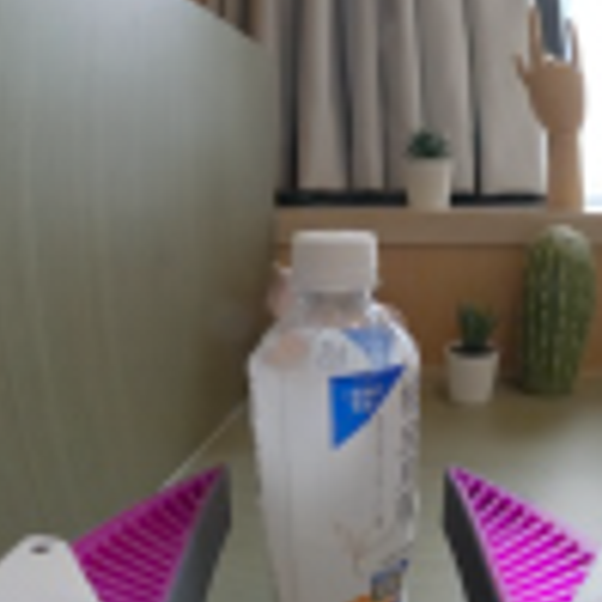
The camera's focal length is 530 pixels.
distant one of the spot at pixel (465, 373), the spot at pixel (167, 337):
The spot at pixel (465, 373).
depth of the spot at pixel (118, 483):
14 inches.
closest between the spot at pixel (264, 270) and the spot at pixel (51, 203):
The spot at pixel (51, 203).
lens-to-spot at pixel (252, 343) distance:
24 inches.
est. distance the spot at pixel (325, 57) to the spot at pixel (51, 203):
27 inches.
